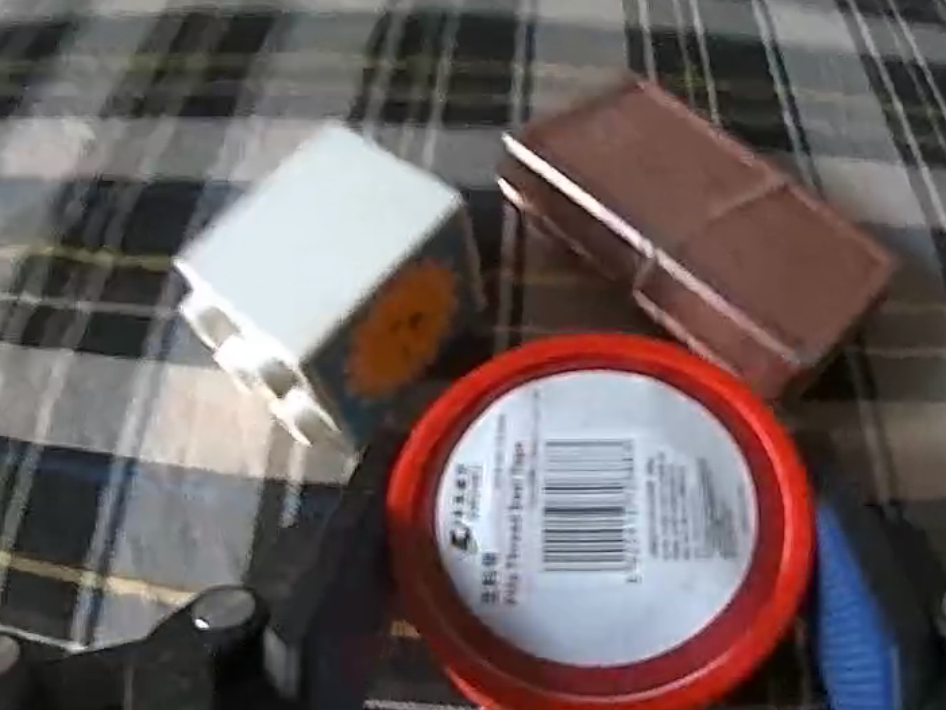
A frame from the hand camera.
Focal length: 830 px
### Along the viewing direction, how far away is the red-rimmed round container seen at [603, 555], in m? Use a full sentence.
Measured from the camera, the red-rimmed round container seen at [603, 555] is 0.094 m away.

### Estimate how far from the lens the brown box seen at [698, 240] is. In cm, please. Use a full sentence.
The estimated depth of the brown box seen at [698, 240] from the camera is 14.8 cm.

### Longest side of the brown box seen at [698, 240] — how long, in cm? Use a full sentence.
The longest measurement of the brown box seen at [698, 240] is around 7.2 cm.

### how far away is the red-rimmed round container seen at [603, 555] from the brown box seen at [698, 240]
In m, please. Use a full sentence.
The brown box seen at [698, 240] and the red-rimmed round container seen at [603, 555] are 0.068 m apart.

